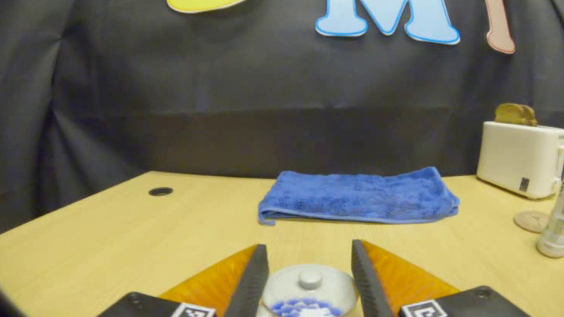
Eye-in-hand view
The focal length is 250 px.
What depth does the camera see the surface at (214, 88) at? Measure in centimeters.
Approximately 55.4 centimeters.
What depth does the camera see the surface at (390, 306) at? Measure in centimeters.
Approximately 7.2 centimeters.
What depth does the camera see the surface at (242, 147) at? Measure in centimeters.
Approximately 59.3 centimeters.
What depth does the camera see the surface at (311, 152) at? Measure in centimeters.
Approximately 57.3 centimeters.
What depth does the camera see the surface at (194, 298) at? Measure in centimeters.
Approximately 8.4 centimeters.
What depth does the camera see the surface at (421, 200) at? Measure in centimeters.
Approximately 37.3 centimeters.
